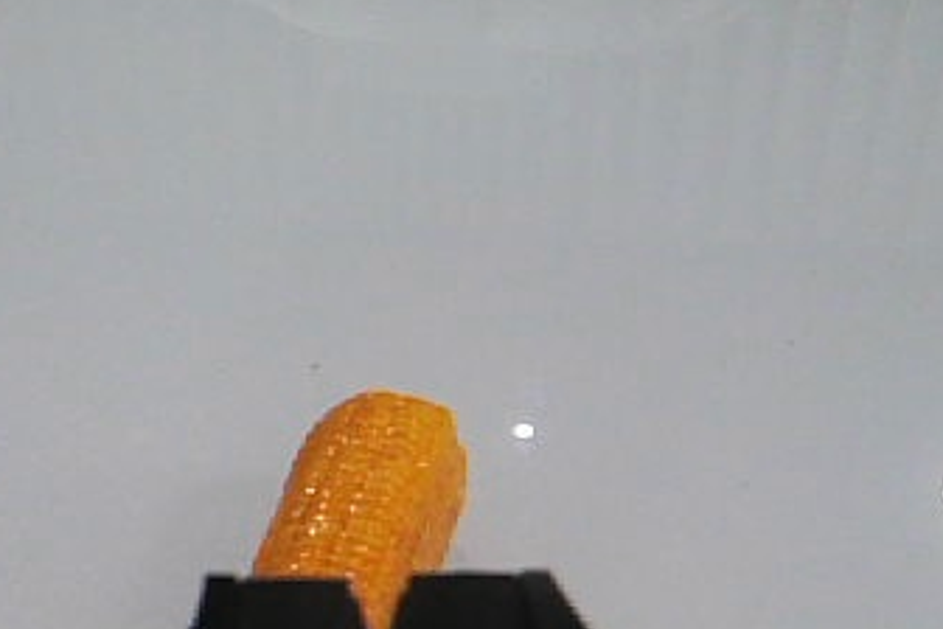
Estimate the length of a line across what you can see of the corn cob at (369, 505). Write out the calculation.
Physical size ≈ 4.3 cm
Opposite edges: (296, 459), (445, 554)
Size in the image = √((445 − 296)² + (554 − 459)²) = 177 px
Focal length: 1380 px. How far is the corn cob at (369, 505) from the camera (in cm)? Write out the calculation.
Depth = focal length × physical size / size in the image = 1380 × 4.3 / 177 = 33.5 cm
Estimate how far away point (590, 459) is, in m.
0.412
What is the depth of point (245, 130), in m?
0.620
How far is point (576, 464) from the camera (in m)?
0.411
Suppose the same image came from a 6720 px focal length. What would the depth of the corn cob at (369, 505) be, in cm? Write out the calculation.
Depth = focal length × physical size / size in the image = 6720 × 4.3 / 177 = 163.3 cm
